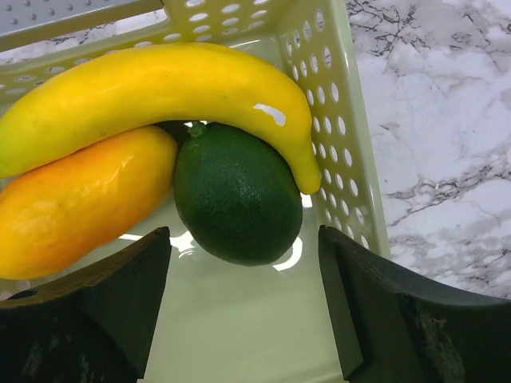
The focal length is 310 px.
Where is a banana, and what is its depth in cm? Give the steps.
Location: (126, 89)
Edge pixels: (13, 105), (311, 121)
Apparent span = √((311 - 13)² + (121 - 105)²) = 298 px
Actual span ≈ 12.8 cm
Distance = focal length × actual span / apparent span = 310 × 12.8 / 298 = 13.3 cm
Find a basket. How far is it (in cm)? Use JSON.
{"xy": [302, 36], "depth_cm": 15.0}
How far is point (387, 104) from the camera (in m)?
0.211
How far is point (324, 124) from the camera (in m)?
0.158
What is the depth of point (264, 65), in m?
0.132
